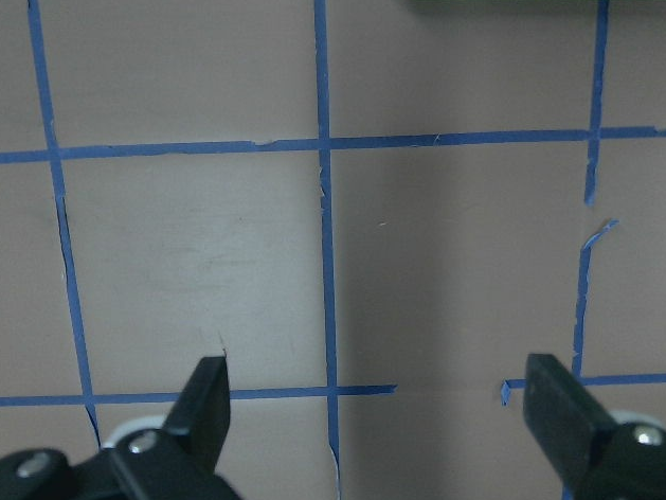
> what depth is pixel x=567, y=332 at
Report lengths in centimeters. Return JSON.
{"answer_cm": 46.9}
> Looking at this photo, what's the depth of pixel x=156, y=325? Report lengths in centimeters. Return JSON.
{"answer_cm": 46.7}
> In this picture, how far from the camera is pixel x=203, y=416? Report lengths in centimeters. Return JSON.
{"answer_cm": 12.0}
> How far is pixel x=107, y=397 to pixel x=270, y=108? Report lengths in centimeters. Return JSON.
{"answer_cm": 31.8}
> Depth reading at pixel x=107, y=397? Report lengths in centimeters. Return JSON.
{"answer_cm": 48.4}
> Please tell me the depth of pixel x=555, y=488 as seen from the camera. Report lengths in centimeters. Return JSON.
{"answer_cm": 50.6}
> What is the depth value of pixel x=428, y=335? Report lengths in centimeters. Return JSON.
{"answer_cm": 47.0}
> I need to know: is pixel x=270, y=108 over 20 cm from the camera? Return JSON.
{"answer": true}
